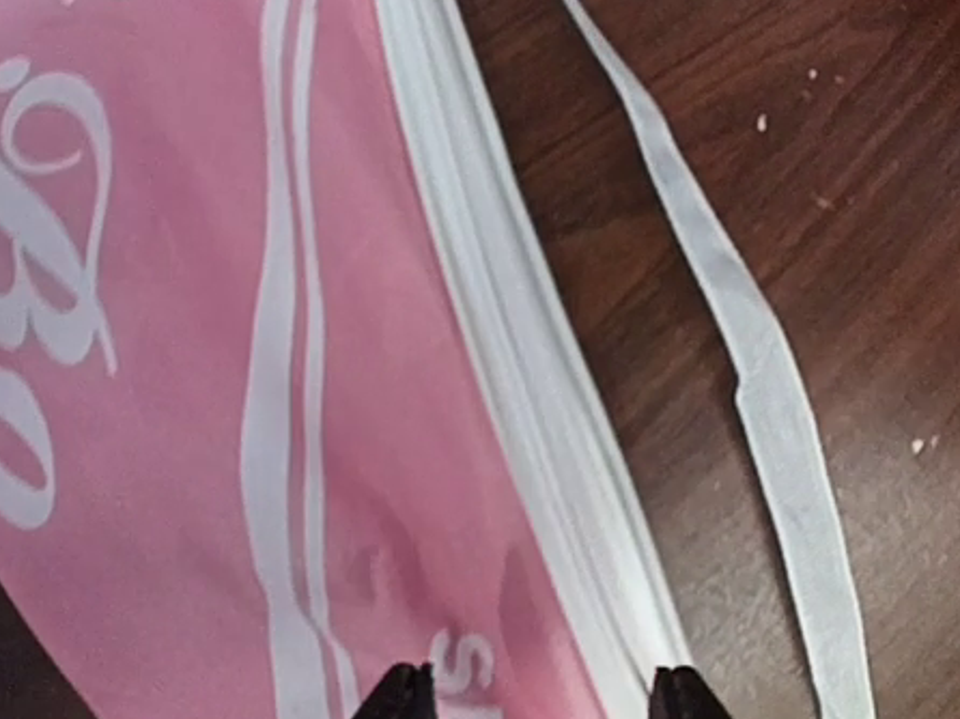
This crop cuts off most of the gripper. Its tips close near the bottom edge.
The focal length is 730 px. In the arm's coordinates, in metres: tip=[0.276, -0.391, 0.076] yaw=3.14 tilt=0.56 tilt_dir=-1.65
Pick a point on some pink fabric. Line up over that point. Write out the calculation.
Pink fabric: pixel (78, 401)
Going straight down, the gripper lands at: (533, 638)
Offset right in the image ≈ -0.094 m
Offset up in the image ≈ 0.042 m
Image right, in the arm's axes = (cos(yaw), sin(yaw)) = (cos(3.14), sin(3.14)) = (-1.000, 0.002)
Image up, in the arm's axes = (-sin(yaw), cos(yaw)) = (-0.002, -1.000)
Move = offset right * image right + offset up * image up = -0.094 * (-1.000, 0.002) + 0.042 * (-0.002, -1.000) = (0.094, -0.042) m
New position = tip + move = (0.276, -0.391) + (0.094, -0.042) = (0.370, -0.433) m
Distance to move = sqrt(0.094^2 + (-0.042)^2) = 0.103 m
Lined up already (within 0.02 m)? 0.103 >= 0.02, so no
